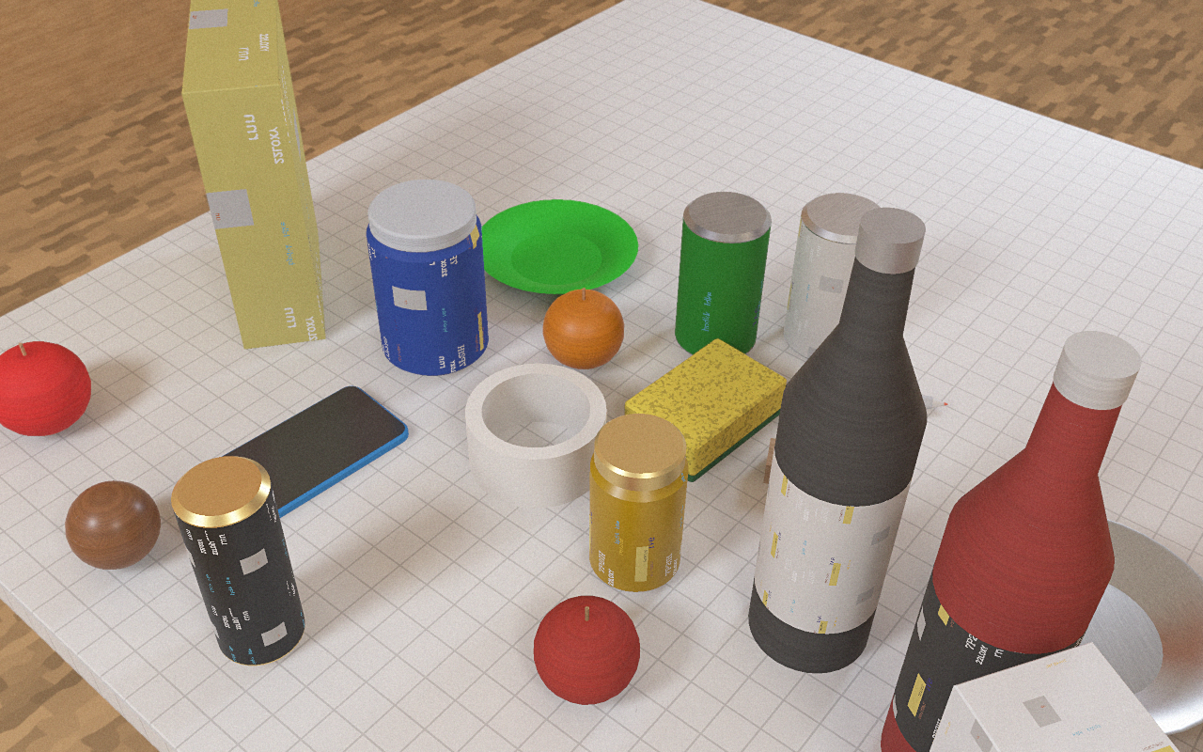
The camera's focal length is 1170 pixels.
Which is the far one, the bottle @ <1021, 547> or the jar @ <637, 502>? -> the jar
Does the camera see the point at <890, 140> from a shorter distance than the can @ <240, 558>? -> no
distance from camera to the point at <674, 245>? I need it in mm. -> 1052 millimetres
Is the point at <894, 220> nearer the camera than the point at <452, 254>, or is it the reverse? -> the point at <894, 220>
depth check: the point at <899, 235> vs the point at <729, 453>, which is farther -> the point at <729, 453>
